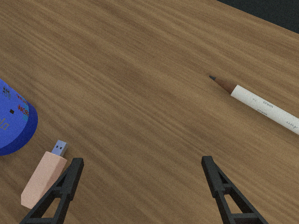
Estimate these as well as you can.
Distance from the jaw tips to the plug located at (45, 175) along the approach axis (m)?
0.013m.
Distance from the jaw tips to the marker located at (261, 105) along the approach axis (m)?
0.050m.
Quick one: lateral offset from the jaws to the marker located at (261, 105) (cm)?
Right 10.0cm.
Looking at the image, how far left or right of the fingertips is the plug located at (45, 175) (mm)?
Left 75mm.
